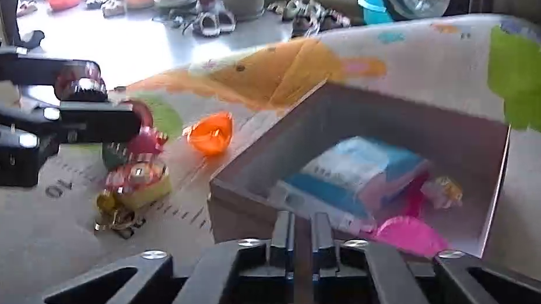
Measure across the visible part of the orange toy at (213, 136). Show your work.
True span ≈ 4.8 cm
Opposite edges: (192, 147), (232, 127)
Span in pixels = √((232 - 192)² + (147 - 127)²) = 45 px
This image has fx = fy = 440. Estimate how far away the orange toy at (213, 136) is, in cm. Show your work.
Distance = focal length × true span / span in pixels = 440 × 4.8 / 45 = 46.9 cm
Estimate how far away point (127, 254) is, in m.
0.333
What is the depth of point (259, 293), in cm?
8.6
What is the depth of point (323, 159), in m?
0.379
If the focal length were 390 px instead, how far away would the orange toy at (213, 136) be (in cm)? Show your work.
Distance = focal length × true span / span in pixels = 390 × 4.8 / 45 = 41.6 cm
